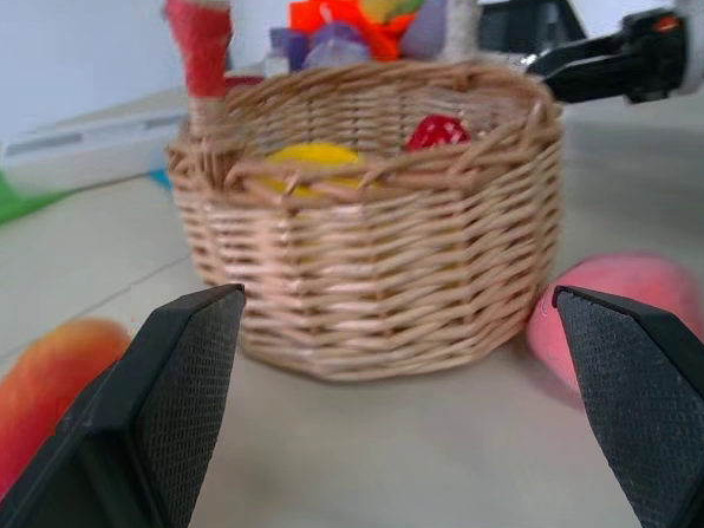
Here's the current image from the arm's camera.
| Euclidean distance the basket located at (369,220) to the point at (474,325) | 7 cm. |
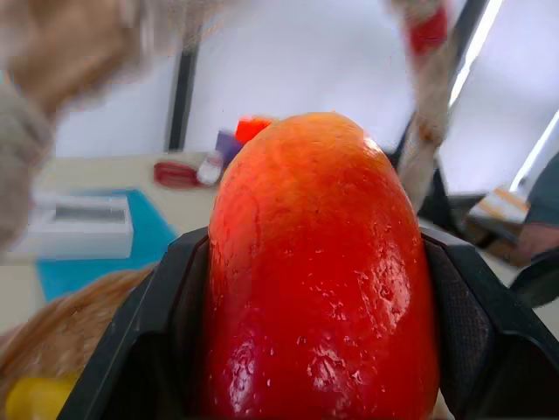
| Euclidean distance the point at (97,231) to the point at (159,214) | 12 cm. |
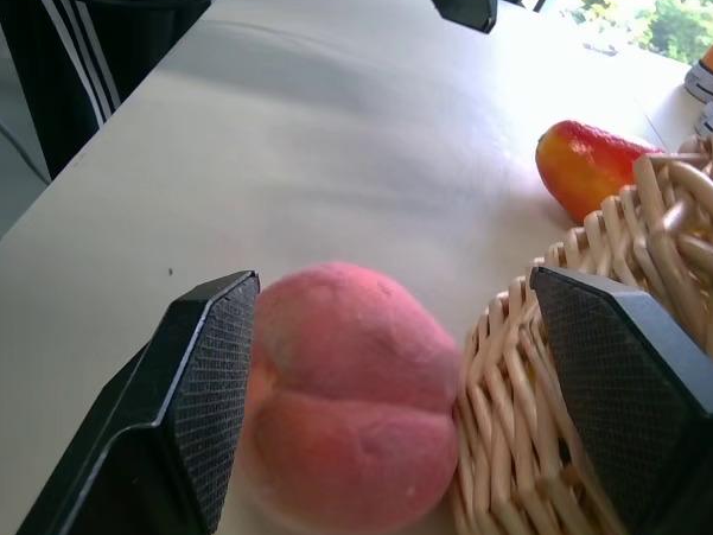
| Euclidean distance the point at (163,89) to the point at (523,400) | 26 cm. |
